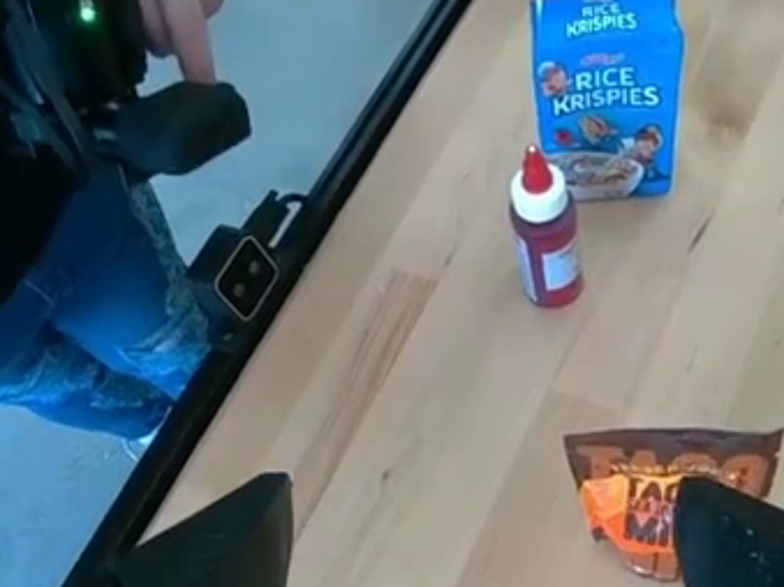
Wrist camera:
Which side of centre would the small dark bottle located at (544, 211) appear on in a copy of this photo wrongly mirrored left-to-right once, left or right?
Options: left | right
left
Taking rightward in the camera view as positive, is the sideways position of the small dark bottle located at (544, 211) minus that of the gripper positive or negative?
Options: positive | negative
positive
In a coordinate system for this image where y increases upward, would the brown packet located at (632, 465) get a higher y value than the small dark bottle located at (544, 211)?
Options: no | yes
no
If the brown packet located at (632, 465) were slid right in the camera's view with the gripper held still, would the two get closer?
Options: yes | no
no
